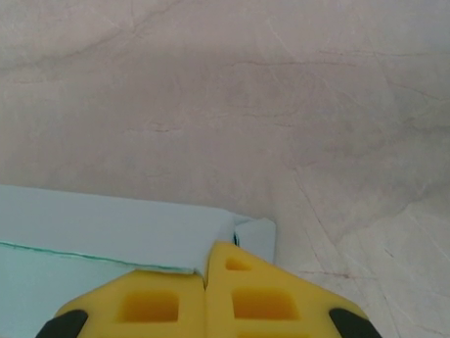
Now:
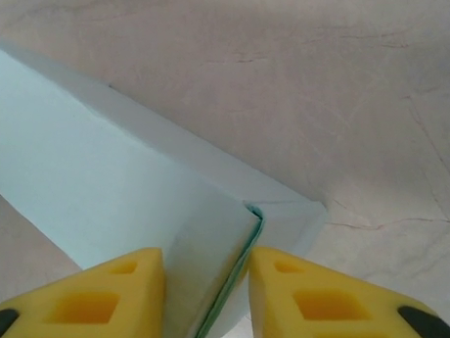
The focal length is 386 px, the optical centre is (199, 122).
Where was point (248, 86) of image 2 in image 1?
[164, 154]
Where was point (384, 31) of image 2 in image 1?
[276, 112]
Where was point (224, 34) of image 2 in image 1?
[143, 105]
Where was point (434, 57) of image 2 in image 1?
[313, 136]
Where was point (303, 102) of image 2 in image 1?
[211, 170]
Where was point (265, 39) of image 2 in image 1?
[179, 112]
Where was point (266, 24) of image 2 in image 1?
[180, 98]
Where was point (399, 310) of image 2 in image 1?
on the gripper
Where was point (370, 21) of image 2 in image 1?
[265, 102]
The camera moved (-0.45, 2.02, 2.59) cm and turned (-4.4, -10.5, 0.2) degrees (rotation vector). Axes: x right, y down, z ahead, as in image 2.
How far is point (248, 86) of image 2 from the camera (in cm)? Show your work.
Same point in image 1: (164, 154)
Lens distortion: small
Without the rotation = (164, 154) rotated by (4.4, 10.5, -0.2) degrees = (235, 124)
Shift in y = 124 - 86 = 38 px
Pixels from centre = 124 - 122 = 2 px
Depth = (focal length * move down - pixels from centre * move ahead) / shift = (386 * 2.02 - 2 * 2.59) / 38 = (779.72 - 5.18) / 38 = 774.54 / 38 = 20.4 cm
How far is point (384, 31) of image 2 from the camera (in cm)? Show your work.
Same point in image 1: (276, 112)
Lens distortion: small
Without the rotation = (276, 112) rotated by (4.4, 10.5, -0.2) degrees = (354, 80)
Shift in y = 80 - 31 = 49 px
Pixels from centre = 80 - 122 = -42 px
Depth = (focal length * move down - pixels from centre * move ahead) / shift = (386 * 2.02 - (-42) * 2.59) / 49 = (779.72 - (-108.78)) / 49 = 888.5 / 49 = 18.1 cm
